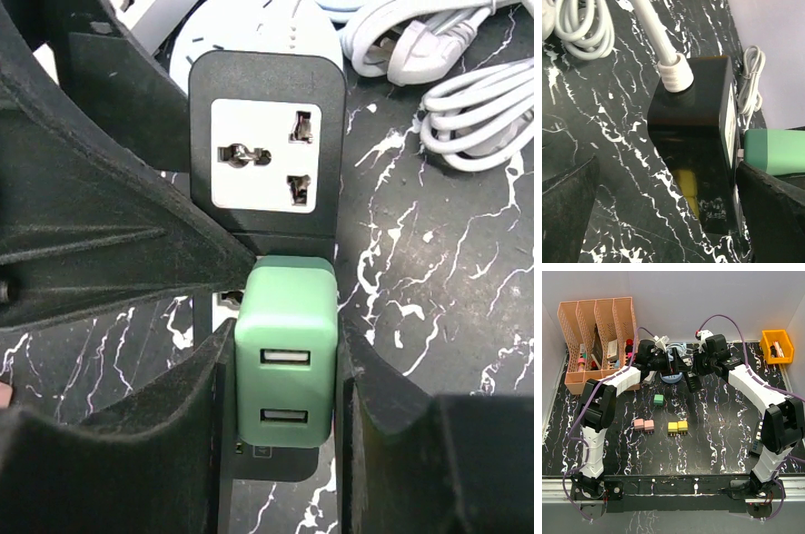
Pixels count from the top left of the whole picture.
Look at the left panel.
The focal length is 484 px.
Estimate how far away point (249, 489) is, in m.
0.32
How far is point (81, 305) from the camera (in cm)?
14.1
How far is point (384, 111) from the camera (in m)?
0.31
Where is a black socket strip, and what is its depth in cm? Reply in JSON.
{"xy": [266, 145], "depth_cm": 14.9}
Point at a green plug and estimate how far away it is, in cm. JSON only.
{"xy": [285, 351], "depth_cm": 12.1}
